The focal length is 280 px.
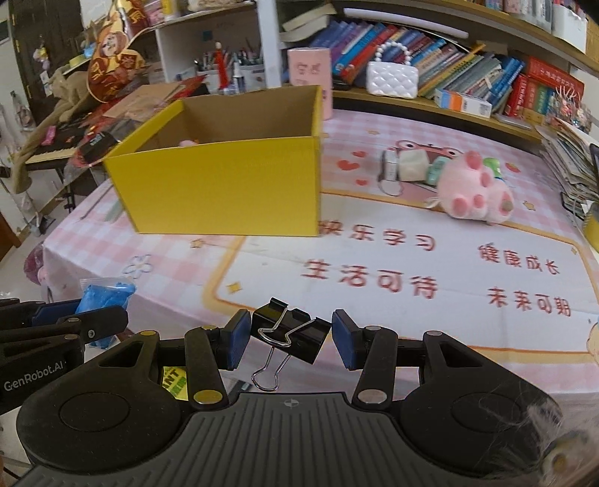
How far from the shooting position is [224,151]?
0.239 meters

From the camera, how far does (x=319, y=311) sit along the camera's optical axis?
243 mm

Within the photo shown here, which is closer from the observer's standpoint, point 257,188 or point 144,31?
point 257,188

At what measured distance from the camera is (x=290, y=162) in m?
0.242

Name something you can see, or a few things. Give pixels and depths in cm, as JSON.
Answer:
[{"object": "black binder clip", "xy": [290, 333], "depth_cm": 13.6}, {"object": "pink plush paw", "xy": [479, 203], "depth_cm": 26.9}]

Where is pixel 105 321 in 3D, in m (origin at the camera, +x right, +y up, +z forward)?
(-0.106, -0.042, 0.133)

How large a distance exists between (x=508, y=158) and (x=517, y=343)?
45.8 cm

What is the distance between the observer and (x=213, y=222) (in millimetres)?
306

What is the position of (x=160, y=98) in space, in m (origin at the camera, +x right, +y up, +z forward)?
(-0.355, 0.412, 0.630)

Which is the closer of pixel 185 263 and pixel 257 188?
pixel 257 188

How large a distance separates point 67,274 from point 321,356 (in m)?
0.419

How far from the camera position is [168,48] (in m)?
0.691

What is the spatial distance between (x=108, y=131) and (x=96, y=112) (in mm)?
394

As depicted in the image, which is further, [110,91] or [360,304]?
[110,91]

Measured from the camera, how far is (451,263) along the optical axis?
0.876ft

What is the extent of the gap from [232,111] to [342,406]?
45.1cm

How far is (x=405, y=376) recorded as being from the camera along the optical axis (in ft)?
0.606

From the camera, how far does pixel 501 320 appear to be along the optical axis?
8.29 inches
